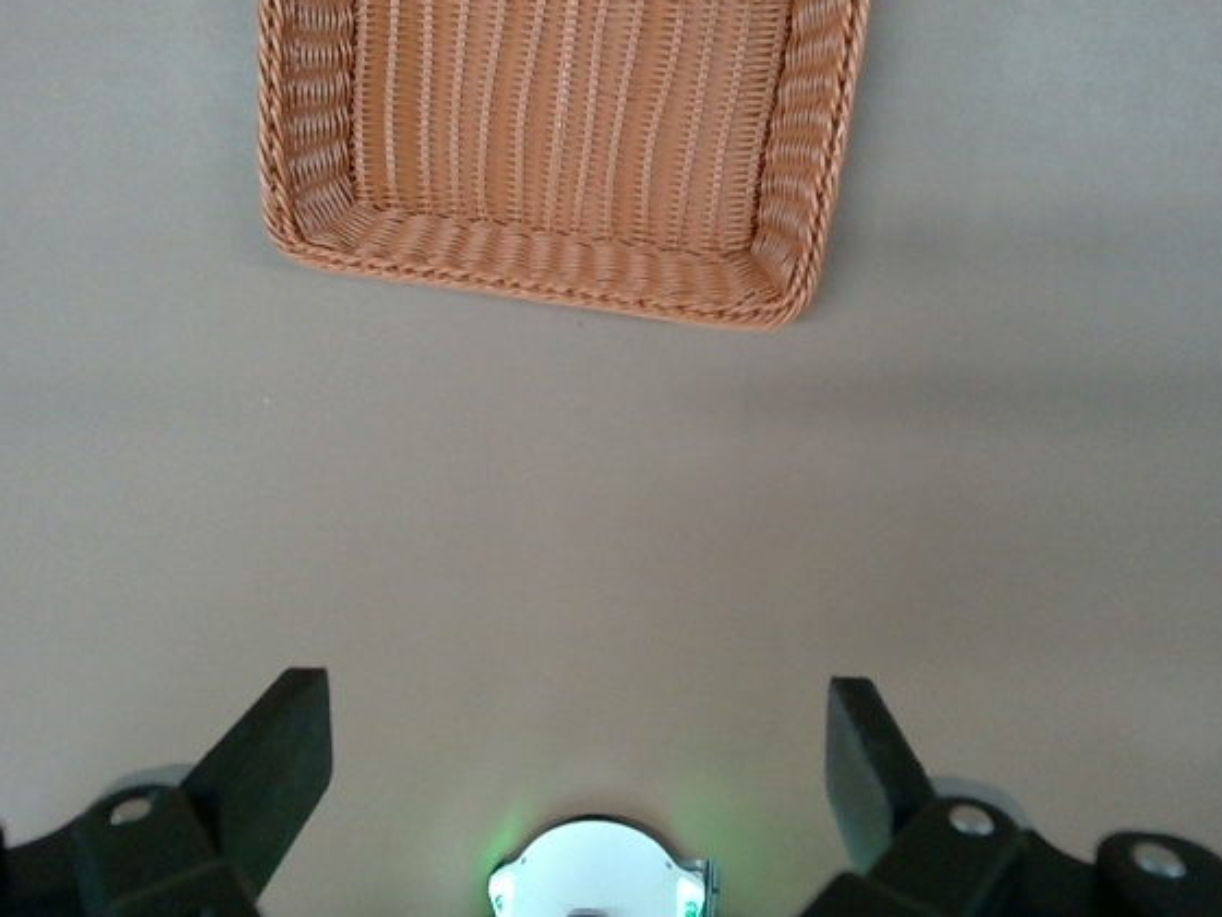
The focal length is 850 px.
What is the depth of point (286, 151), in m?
0.513
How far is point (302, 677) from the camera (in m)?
0.144
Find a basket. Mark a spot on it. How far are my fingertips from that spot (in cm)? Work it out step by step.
Where the fingertips would meet: pixel (580, 722), depth ≈ 16.4 cm
Basket: pixel (555, 86), depth ≈ 54.6 cm
Ahead = object depth - fingertip depth = 54.6 - 16.4 = 38.2 cm
Right of the fingertips ≈ -4.0 cm
Down from the fingertips ≈ -26.7 cm
Total distance = √(ahead² + right² + down²) = √(38.2² + (-4.0)² + (-26.7)²) = 46.8 cm
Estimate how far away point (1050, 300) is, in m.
0.579
